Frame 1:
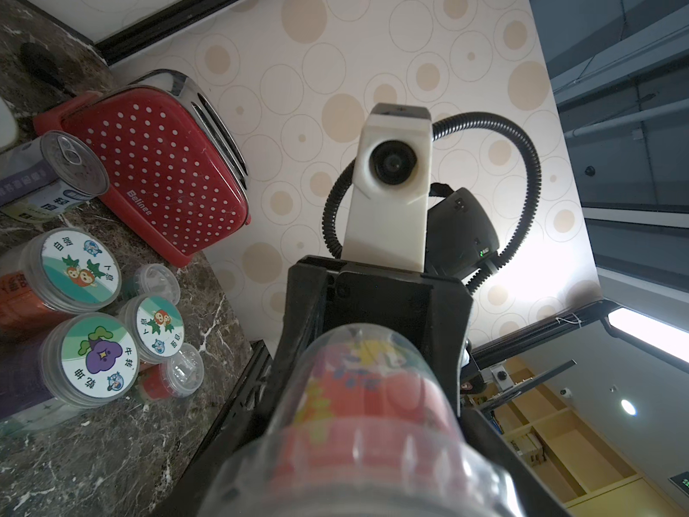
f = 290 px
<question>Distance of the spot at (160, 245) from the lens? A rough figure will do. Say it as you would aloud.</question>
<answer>Fifty-two centimetres.</answer>
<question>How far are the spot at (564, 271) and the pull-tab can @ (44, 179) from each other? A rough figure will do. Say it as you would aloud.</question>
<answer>One hundred two centimetres.</answer>
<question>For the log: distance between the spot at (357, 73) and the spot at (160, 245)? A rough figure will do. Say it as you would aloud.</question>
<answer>Fifty-five centimetres.</answer>
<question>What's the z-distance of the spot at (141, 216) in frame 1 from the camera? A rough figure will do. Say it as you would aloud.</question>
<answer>Forty-nine centimetres.</answer>
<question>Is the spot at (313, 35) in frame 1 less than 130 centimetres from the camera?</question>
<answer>Yes.</answer>
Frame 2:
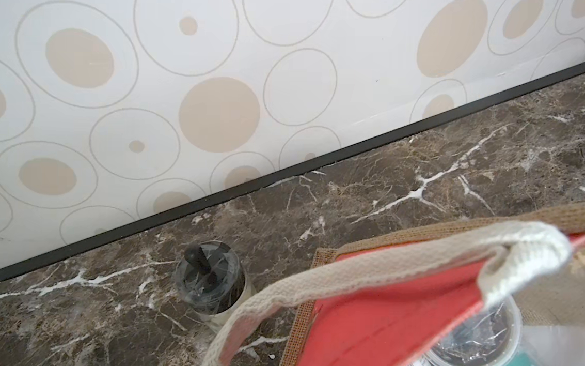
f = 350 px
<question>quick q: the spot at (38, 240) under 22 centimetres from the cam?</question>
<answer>No.</answer>
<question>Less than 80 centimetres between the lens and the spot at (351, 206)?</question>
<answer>Yes.</answer>
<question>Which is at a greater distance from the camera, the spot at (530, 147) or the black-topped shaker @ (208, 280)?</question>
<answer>The spot at (530, 147).</answer>
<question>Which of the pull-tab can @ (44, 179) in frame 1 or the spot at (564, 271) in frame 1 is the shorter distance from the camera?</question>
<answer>The pull-tab can @ (44, 179) in frame 1.</answer>
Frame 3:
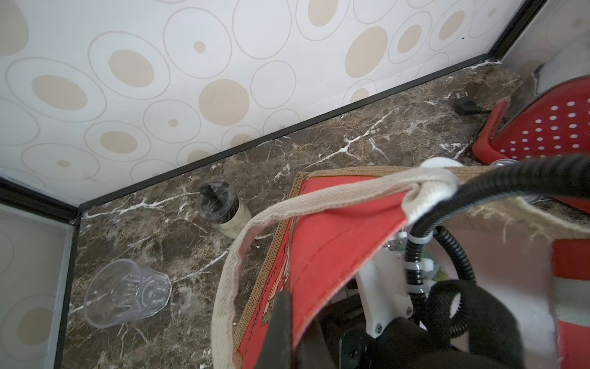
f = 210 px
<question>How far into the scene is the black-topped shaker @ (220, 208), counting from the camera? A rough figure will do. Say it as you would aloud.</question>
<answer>Thirty-one centimetres.</answer>
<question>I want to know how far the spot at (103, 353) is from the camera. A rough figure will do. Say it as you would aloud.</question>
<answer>Thirty-four centimetres.</answer>
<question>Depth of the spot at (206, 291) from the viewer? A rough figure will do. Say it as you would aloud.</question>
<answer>Thirty-seven centimetres.</answer>
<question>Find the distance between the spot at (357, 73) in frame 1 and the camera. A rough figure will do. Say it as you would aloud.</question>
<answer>Sixty-nine centimetres.</answer>
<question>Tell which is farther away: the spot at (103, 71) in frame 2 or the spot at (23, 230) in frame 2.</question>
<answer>The spot at (23, 230) in frame 2.</answer>
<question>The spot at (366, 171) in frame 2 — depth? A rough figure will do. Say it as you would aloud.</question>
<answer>Fifty-one centimetres.</answer>
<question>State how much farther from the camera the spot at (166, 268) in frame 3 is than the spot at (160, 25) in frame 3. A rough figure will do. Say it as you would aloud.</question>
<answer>Nine centimetres.</answer>
